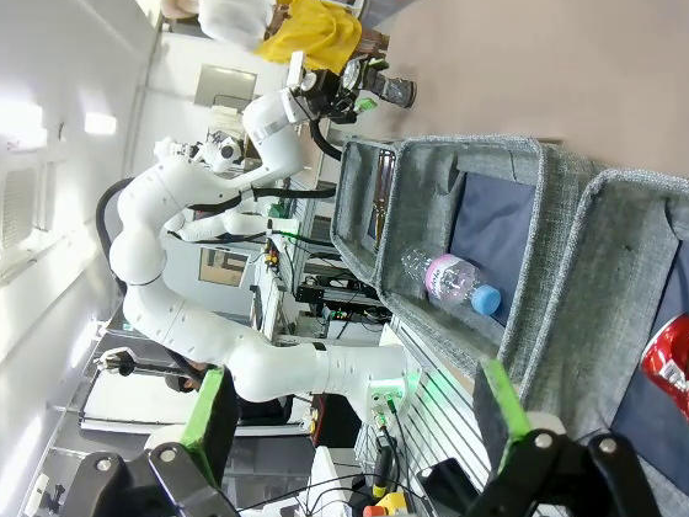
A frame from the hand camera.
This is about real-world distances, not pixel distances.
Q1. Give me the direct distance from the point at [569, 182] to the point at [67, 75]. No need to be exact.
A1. 3.4 m

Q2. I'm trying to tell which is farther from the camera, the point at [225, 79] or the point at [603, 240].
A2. the point at [225, 79]

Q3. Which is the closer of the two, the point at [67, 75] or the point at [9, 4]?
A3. the point at [9, 4]

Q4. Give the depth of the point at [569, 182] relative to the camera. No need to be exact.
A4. 0.3 m

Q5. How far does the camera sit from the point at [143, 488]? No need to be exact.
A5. 0.1 m

